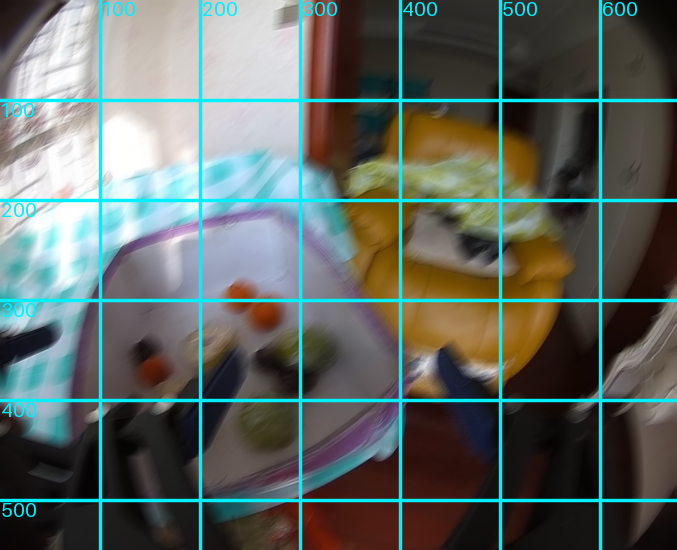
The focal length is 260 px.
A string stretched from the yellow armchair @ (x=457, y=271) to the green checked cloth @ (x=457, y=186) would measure 13.6 inches.
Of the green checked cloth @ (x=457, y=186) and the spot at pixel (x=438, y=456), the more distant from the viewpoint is the green checked cloth @ (x=457, y=186).
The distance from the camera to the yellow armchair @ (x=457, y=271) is 33.0 inches.
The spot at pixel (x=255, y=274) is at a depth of 15.7 inches.
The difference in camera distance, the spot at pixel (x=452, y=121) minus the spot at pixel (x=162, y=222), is 21.7 inches.
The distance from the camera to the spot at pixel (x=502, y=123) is 124.8 inches.
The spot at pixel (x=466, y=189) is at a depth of 34.7 inches.
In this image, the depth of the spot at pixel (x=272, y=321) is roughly 12.3 inches.
